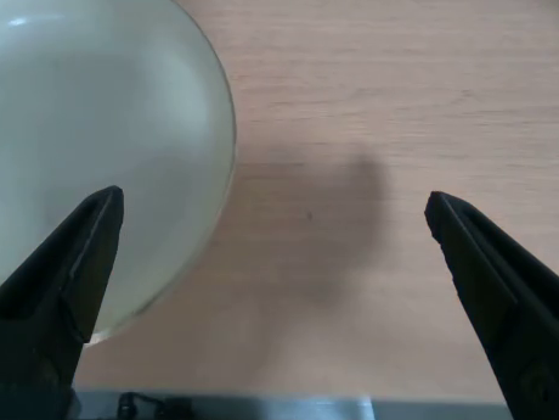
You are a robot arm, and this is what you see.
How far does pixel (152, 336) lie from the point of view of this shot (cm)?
That's 13.5 cm.
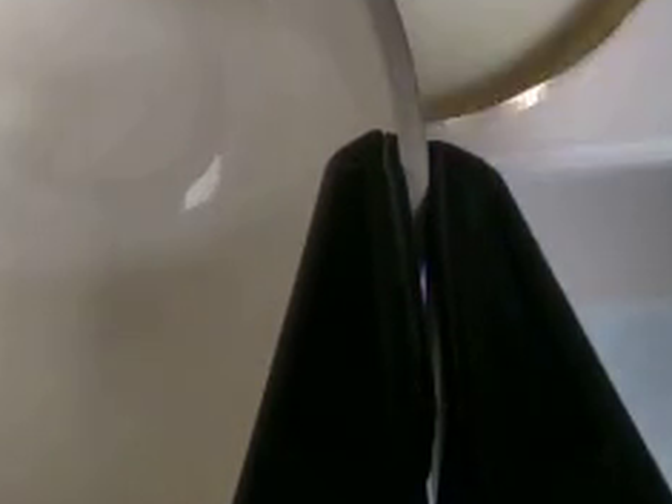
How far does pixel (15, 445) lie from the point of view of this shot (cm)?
That's 18.4 cm.
